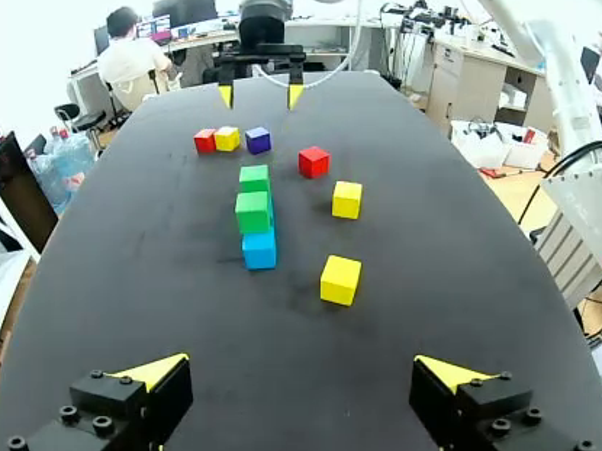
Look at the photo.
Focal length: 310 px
1. 1 cm: is the yellow cube seen at (341, 271) wider than that?
Yes.
2. Need the farther of the yellow cube seen at (341, 271) and the red cube seen at (312, 158) from the camera.
red cube
3. Seen from the camera, which is farther off, the green cube seen at (251, 209) or the purple cube seen at (258, 137)?
purple cube
